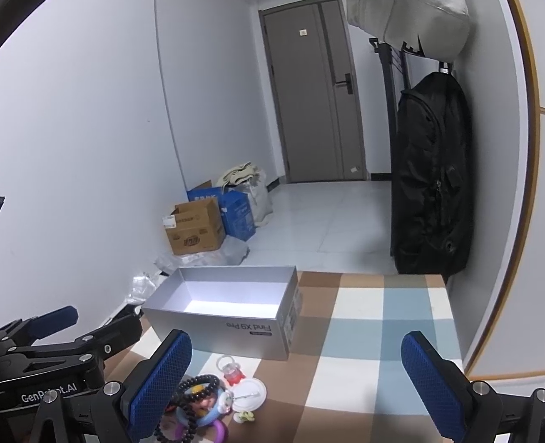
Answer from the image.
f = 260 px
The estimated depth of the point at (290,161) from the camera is 104.8 in.
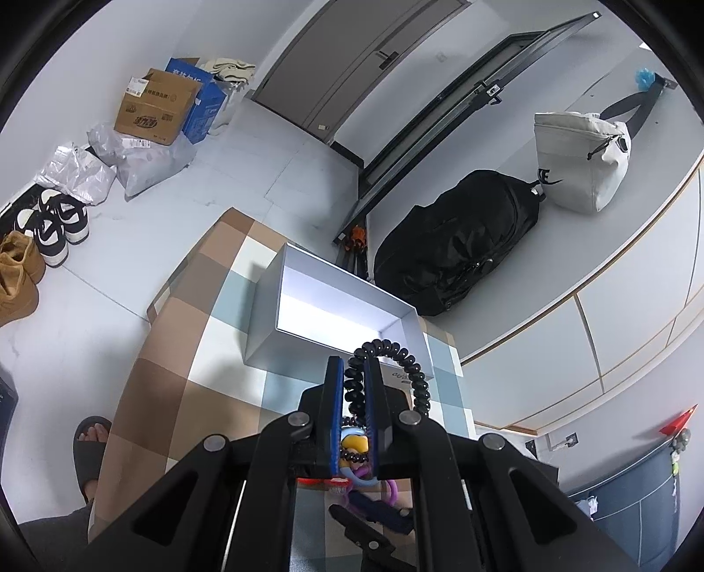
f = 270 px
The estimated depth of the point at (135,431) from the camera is 4.7 in.
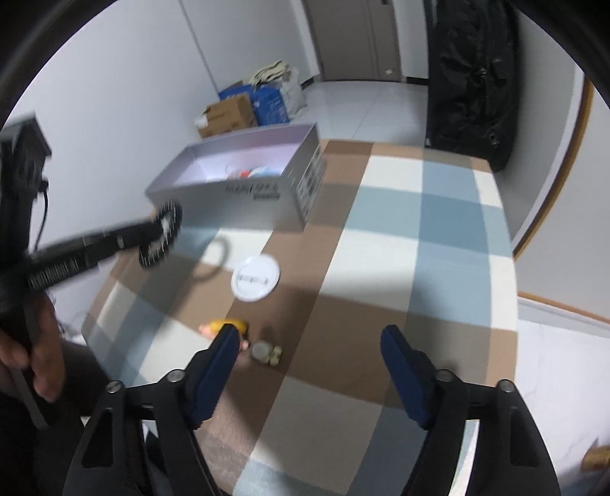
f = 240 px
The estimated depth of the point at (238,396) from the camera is 5.2 in.
